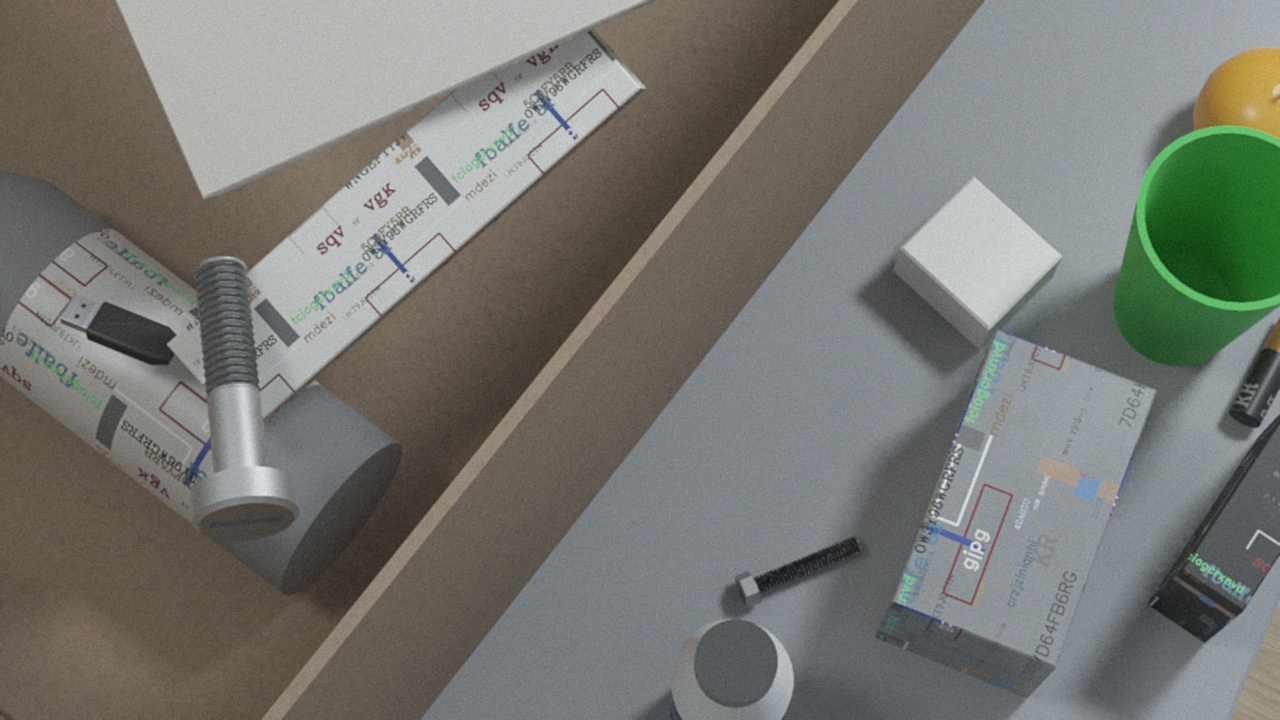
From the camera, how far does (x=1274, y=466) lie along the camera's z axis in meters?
0.979

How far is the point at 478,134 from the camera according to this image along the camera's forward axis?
924 mm

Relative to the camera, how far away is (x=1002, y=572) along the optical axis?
0.961 meters

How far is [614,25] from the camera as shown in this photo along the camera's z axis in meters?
1.106

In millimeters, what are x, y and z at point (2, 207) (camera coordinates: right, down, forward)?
(-257, -61, 1004)

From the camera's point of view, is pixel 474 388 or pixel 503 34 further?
pixel 474 388

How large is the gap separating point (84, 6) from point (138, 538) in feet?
0.803

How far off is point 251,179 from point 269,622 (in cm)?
20.0

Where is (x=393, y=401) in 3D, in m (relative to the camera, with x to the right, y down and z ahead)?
(-0.104, 0.018, 1.057)

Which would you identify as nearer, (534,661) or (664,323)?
(664,323)

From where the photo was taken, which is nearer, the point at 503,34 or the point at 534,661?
the point at 503,34

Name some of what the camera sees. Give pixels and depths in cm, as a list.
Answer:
- cup (1203, 245): 106.2 cm
- plug (120, 330): 95.6 cm

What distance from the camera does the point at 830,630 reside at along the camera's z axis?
3.384ft

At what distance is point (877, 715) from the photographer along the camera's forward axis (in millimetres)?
1021

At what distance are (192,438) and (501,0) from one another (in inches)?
8.58

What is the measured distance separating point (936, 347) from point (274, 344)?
0.965 ft

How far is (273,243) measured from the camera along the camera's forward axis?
1.077 metres

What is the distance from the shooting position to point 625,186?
1.084 m
